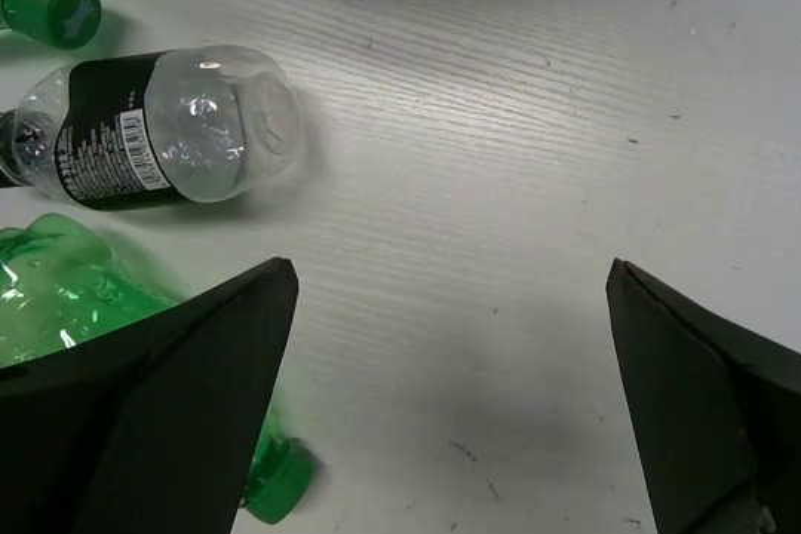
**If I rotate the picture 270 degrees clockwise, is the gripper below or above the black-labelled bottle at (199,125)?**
above

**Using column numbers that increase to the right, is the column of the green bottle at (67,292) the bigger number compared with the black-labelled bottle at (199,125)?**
no

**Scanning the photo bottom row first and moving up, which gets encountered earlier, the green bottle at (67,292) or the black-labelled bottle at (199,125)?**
the green bottle

